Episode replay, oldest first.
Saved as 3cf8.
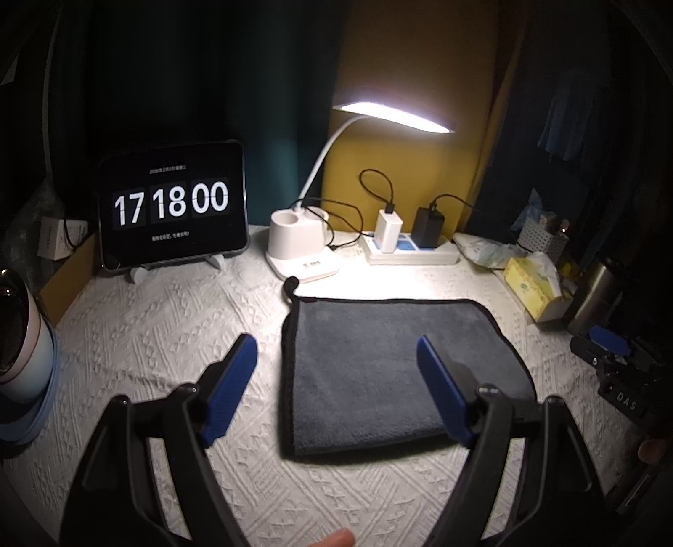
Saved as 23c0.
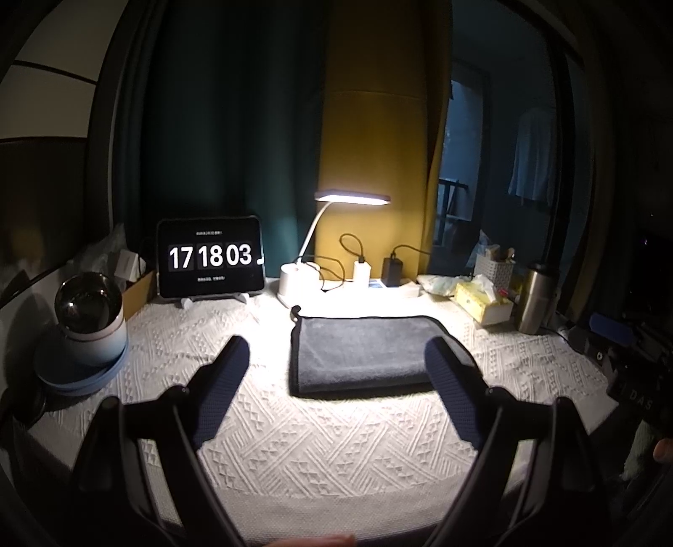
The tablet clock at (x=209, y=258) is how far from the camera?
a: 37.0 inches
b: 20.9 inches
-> b
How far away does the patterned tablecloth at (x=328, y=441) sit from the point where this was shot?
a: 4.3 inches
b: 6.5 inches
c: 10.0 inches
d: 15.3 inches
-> c
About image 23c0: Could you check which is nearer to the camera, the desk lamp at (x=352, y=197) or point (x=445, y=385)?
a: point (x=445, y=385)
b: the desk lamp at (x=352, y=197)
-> a
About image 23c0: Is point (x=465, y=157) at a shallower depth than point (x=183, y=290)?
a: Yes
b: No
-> b
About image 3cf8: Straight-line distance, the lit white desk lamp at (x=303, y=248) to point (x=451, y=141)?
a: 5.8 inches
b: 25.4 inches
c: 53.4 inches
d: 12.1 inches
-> d
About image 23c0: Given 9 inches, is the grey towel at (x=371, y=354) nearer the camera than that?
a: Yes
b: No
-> b
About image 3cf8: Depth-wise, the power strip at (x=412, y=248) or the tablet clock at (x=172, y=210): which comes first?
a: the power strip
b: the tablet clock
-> b
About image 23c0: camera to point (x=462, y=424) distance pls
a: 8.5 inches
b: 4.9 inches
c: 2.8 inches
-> c
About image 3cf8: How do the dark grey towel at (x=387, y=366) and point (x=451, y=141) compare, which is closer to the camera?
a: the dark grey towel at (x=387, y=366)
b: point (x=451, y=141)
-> a
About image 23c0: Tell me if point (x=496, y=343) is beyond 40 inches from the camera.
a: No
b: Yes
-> a
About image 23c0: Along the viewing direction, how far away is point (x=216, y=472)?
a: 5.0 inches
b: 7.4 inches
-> b
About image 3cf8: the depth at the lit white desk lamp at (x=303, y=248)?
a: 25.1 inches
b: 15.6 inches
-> b
